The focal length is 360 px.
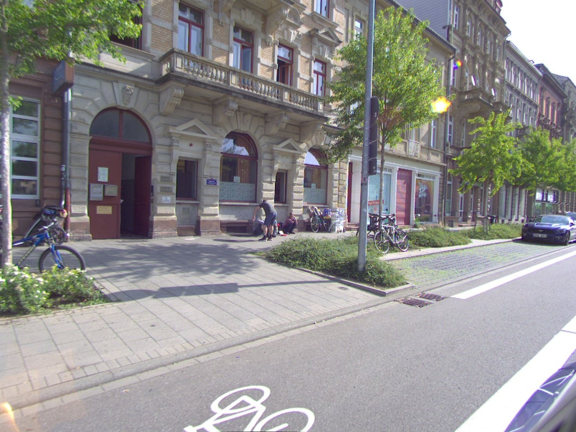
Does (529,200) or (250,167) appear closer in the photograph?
(250,167)

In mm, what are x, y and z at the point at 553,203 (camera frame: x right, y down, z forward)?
(34026, -1590, 48737)

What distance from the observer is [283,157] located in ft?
50.0

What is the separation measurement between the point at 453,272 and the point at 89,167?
10347 millimetres

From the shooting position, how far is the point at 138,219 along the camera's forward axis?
1210 cm

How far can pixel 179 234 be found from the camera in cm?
1199

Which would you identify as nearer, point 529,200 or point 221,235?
point 221,235

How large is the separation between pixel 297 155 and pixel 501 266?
8.50 metres

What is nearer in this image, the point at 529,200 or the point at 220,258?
the point at 220,258

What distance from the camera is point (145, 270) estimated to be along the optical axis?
6.74 m

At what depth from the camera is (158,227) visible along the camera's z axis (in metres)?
11.4

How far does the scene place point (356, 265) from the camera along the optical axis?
764 cm

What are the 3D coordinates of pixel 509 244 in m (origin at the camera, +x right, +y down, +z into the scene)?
(9.65, 1.18, 16.38)

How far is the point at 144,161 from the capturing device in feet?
38.6

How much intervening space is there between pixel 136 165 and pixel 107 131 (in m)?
1.77

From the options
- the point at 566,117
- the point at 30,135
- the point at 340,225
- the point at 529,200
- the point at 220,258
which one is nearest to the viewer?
the point at 220,258

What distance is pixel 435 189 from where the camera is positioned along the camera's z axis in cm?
2591

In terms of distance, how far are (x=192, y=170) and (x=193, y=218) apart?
178 cm

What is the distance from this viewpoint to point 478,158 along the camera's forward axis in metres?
18.8

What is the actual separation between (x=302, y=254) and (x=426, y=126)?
18893 mm

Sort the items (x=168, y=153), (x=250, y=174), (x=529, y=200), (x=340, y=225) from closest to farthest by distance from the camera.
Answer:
(x=168, y=153) → (x=250, y=174) → (x=340, y=225) → (x=529, y=200)

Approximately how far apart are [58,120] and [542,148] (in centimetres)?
2850

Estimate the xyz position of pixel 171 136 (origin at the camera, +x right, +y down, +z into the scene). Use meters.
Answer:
(-3.87, -2.52, 11.58)
